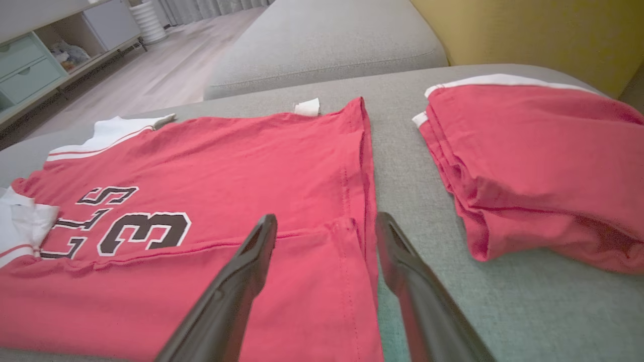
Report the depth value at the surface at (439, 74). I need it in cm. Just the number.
32.9
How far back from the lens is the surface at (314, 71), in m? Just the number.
0.500
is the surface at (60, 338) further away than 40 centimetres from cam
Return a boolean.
false
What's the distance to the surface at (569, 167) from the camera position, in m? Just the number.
0.138
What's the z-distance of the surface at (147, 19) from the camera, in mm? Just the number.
2450
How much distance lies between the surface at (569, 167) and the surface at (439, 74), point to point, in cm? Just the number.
24.3
